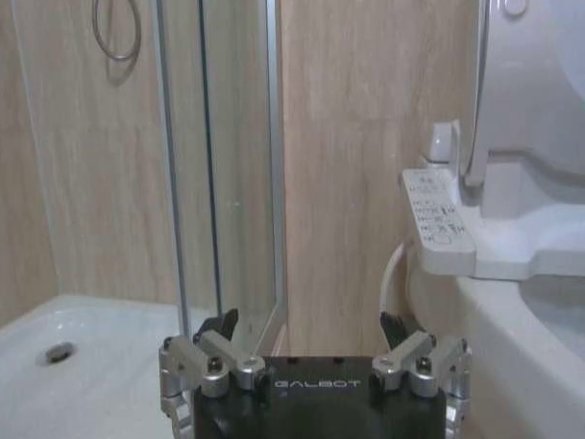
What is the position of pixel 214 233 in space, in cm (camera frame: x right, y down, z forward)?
(-13.2, 1.8, 53.4)

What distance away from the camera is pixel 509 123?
436 millimetres

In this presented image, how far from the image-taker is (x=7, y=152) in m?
1.04

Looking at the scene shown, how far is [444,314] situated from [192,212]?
41.5cm

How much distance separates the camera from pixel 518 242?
0.46 meters

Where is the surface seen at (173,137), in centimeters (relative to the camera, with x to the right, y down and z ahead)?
(-16.6, -8.5, 43.9)

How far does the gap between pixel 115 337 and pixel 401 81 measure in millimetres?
892

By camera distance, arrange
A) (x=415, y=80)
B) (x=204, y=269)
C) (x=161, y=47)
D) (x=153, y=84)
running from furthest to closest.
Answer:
(x=153, y=84)
(x=415, y=80)
(x=204, y=269)
(x=161, y=47)

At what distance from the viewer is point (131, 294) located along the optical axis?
3.362 ft

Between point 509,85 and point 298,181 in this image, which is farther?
point 298,181

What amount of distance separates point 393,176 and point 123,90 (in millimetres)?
793

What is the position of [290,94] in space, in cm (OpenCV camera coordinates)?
(-0.5, -23.8, 79.4)

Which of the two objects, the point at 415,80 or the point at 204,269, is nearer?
the point at 204,269

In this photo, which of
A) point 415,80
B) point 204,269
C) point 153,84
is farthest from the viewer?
point 153,84

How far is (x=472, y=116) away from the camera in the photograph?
45.4cm

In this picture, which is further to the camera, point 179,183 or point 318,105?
point 318,105

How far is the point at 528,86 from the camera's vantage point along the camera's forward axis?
0.41m

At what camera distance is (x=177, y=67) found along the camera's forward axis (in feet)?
1.42

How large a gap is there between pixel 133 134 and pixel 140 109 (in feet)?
0.21

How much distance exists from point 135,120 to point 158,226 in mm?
243

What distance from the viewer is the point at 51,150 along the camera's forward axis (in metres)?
1.01

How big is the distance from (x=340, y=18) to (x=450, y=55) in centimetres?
26.7

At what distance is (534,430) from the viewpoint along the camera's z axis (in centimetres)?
31.7
